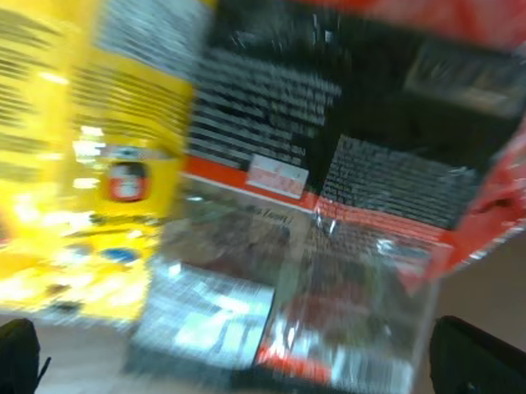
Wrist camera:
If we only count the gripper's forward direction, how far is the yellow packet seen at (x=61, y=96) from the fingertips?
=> 2.6 in
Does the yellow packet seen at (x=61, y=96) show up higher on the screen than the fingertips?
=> yes
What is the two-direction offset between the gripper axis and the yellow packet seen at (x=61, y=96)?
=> left by 2.2 in and up by 1.8 in
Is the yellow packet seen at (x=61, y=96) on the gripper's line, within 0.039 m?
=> no
